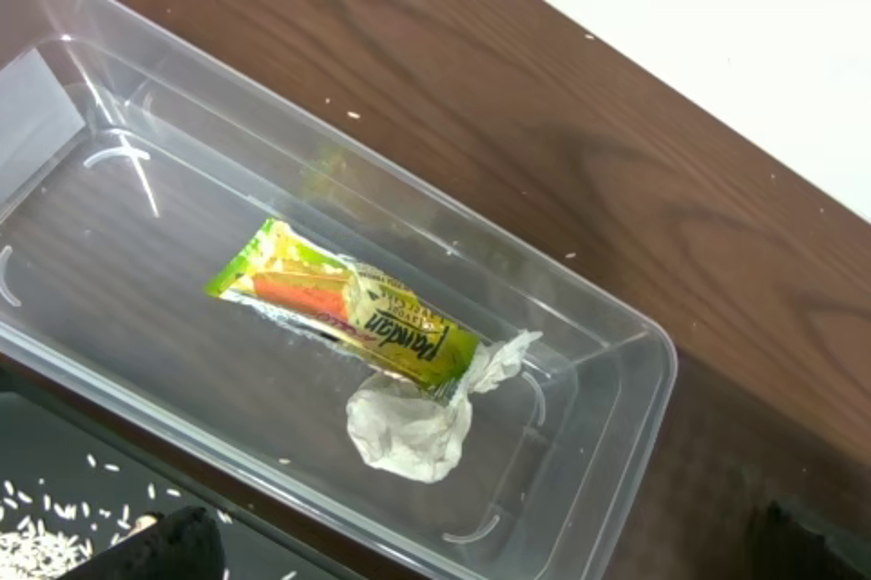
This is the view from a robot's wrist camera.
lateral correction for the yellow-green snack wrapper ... Left
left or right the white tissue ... Left
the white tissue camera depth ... 28.5 cm
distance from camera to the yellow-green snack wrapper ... 30.0 cm
